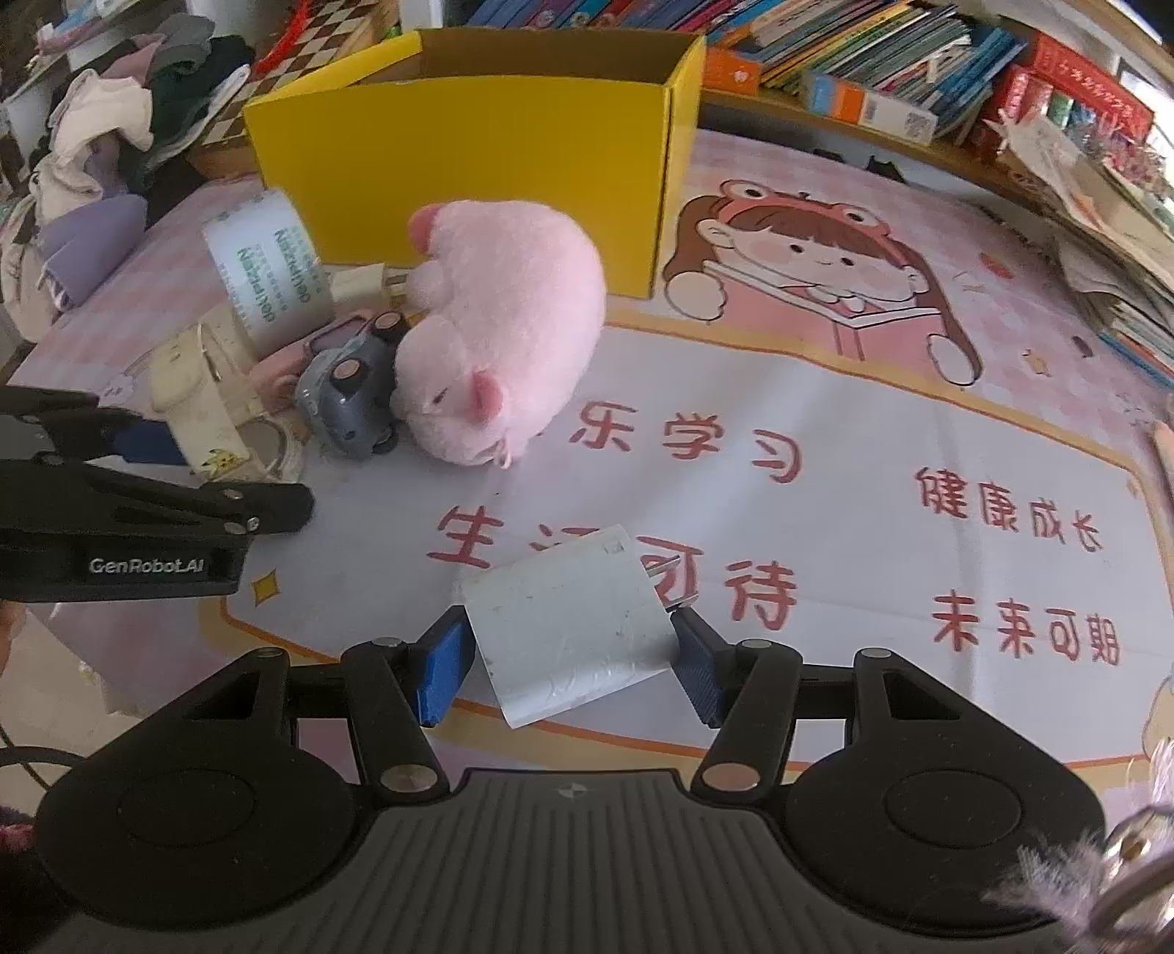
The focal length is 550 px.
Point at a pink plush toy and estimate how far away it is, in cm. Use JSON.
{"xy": [511, 289], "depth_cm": 18.0}
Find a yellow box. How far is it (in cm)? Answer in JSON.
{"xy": [572, 120], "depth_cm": 19.9}
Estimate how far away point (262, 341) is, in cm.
22.2
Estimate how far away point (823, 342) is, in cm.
26.0
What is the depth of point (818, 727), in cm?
15.3
